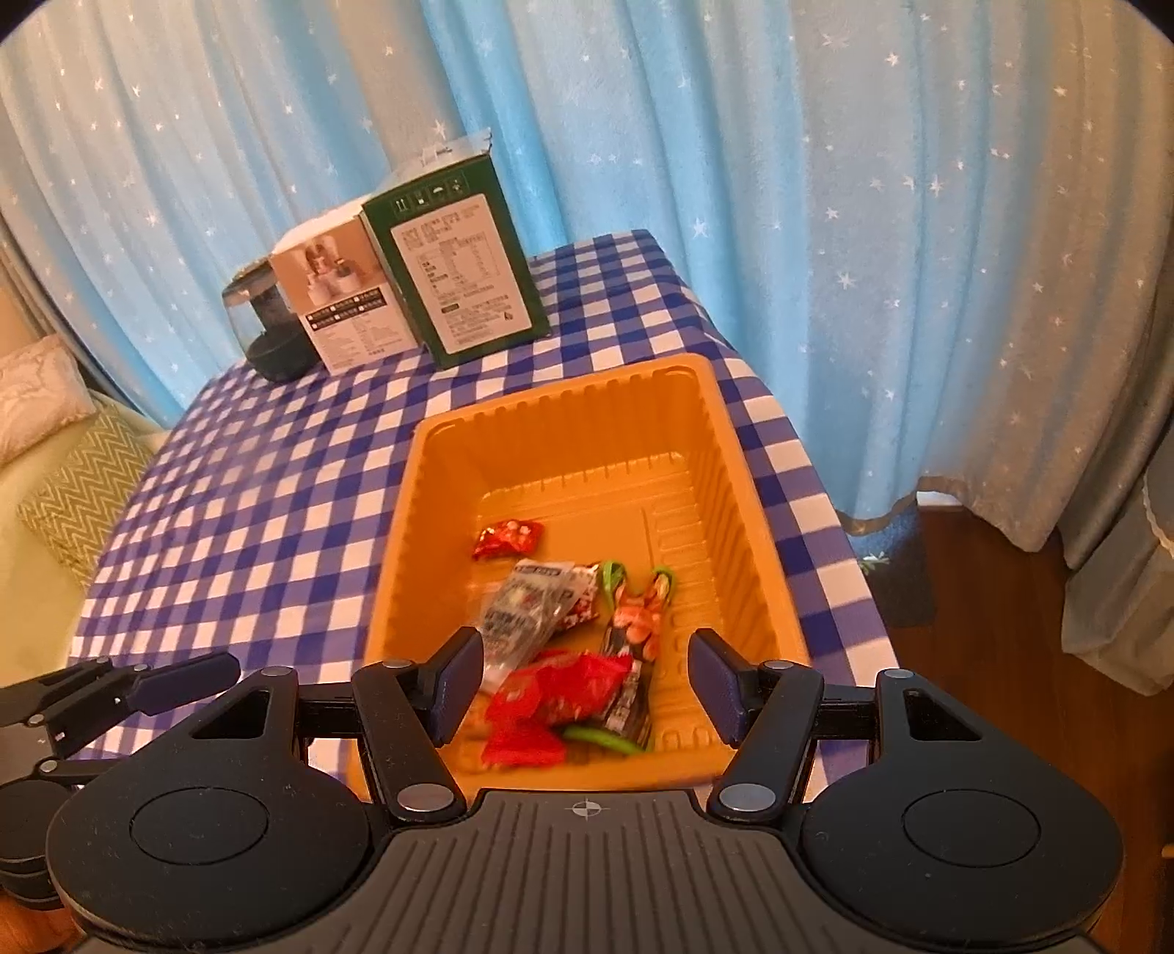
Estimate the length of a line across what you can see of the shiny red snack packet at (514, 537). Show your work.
Physical size ~ 4.4 cm
Opposite edges: (476, 540), (540, 536)
Apparent size = sqrt((540 - 476)**2 + (540 - 536)**2) = 64 px
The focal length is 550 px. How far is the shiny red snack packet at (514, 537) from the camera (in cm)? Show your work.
Distance = focal length * physical size / apparent size = 550 * 4.4 / 64 = 37.8 cm
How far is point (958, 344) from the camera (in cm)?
78.9
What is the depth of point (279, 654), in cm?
36.7
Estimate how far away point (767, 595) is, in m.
0.24
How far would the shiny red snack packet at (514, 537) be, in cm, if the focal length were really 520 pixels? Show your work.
Distance = focal length * physical size / apparent size = 520 * 4.4 / 64 = 35.8 cm
